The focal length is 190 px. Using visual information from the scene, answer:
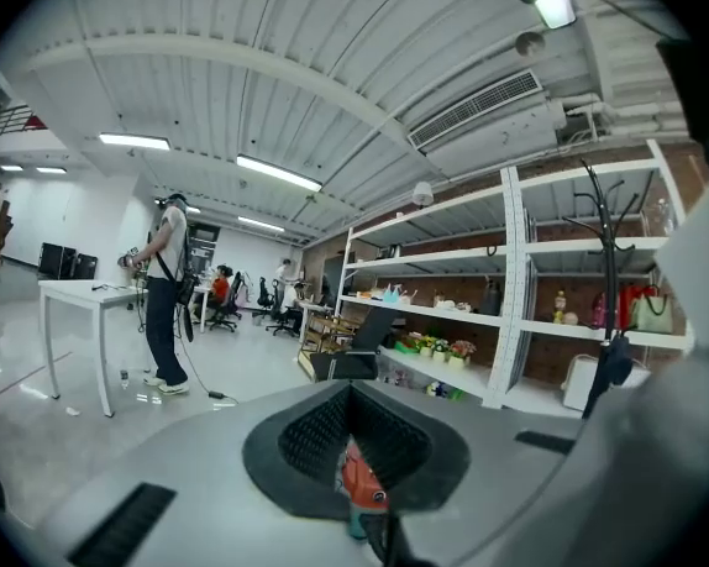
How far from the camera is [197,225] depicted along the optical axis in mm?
4537

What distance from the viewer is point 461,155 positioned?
1551 millimetres

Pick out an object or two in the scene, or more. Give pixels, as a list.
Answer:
- vacuum cleaner (360, 479)

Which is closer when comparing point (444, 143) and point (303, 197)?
point (444, 143)

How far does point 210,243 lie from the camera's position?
4676 millimetres

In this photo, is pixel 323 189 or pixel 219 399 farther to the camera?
pixel 323 189

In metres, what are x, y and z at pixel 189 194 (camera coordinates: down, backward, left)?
(-2.330, -3.581, 4.223)

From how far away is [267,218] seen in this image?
470.7 centimetres

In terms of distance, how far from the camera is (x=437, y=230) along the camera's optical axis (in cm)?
191.0

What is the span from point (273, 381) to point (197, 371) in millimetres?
839

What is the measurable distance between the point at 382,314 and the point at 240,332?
9.868 feet

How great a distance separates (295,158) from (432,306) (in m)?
2.837

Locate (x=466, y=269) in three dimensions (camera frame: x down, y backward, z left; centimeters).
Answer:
(-13.4, -166.0, -107.8)

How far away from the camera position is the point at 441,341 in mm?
1491

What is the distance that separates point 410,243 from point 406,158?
1.163m

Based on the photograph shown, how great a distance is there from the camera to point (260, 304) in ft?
16.806

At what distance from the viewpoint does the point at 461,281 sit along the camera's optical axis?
5.977 feet

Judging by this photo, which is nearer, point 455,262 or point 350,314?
point 455,262
